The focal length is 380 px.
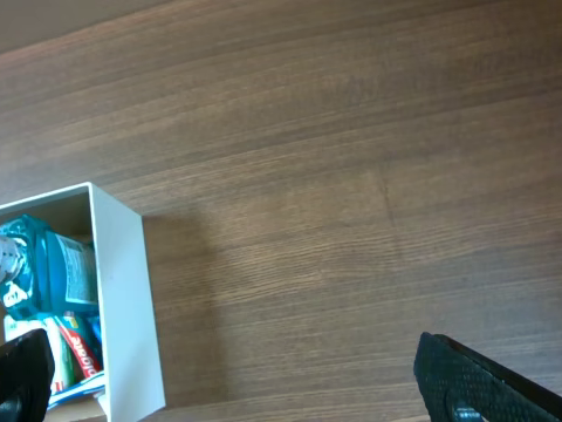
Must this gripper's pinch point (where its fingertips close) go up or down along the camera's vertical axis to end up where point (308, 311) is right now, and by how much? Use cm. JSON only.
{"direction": "down", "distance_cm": 5.7}

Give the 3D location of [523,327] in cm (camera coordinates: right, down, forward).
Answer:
(20.3, 9.8, 33.9)

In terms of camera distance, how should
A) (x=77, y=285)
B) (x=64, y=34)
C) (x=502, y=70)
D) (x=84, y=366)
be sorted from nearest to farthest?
(x=77, y=285)
(x=84, y=366)
(x=502, y=70)
(x=64, y=34)

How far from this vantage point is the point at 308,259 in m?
0.367

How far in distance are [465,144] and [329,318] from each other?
0.708ft

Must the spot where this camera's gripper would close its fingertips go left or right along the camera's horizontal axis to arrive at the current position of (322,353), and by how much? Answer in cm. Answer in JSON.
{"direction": "right", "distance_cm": 4.6}

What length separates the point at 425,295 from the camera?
35.1 cm

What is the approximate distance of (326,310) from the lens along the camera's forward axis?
352 mm

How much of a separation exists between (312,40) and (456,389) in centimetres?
42.6

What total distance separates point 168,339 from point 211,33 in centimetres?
35.3

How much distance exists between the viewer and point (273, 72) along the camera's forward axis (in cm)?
43.1

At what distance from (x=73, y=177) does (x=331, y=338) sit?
1.067 ft

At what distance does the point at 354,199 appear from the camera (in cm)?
38.1

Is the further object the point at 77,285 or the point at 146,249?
the point at 146,249

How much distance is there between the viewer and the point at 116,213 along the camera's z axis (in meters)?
0.323

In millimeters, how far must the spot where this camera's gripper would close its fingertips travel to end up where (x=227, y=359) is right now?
272

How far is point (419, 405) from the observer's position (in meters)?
0.326

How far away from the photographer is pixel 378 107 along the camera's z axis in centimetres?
40.9

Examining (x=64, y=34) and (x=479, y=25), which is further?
(x=64, y=34)

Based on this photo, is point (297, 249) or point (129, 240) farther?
point (297, 249)

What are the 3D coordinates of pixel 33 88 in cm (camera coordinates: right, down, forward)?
(-31.5, -15.6, 45.0)

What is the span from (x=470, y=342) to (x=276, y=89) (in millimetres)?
309

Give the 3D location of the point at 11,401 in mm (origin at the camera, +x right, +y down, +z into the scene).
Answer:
(-56, 40, 74)

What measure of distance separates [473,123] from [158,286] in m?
0.353

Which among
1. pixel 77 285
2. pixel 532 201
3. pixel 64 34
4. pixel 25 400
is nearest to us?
pixel 25 400

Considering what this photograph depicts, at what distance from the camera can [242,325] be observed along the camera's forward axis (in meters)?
0.352

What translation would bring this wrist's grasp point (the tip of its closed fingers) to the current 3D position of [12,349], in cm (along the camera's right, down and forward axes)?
(-4.5, -0.6, -2.2)
